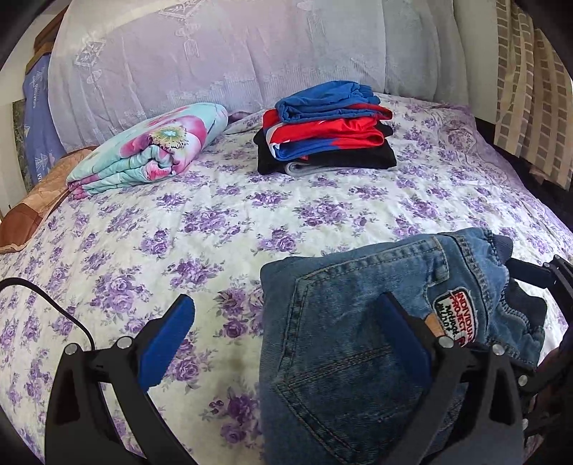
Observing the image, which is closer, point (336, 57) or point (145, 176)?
point (145, 176)

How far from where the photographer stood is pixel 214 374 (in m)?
0.135

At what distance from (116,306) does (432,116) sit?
2.973 feet

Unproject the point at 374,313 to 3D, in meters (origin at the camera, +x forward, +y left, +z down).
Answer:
(0.101, -0.046, 0.040)

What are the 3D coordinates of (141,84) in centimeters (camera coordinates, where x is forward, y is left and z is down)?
(56.6, 54.9, -58.5)

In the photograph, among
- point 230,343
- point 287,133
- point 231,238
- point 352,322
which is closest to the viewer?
point 352,322

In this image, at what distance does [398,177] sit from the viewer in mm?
381

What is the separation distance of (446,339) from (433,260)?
0.064 m

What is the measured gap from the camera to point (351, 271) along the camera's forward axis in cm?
11.6

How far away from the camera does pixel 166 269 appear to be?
221 mm

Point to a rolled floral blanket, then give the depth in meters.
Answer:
(150,147), 0.380 meters

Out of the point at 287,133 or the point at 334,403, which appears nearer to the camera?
the point at 334,403

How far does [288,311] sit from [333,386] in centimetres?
4.7

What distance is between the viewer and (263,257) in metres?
0.236

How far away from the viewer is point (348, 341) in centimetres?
9.5

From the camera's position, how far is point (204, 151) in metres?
0.563

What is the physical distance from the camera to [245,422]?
0.347ft

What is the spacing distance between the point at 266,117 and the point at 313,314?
479 millimetres
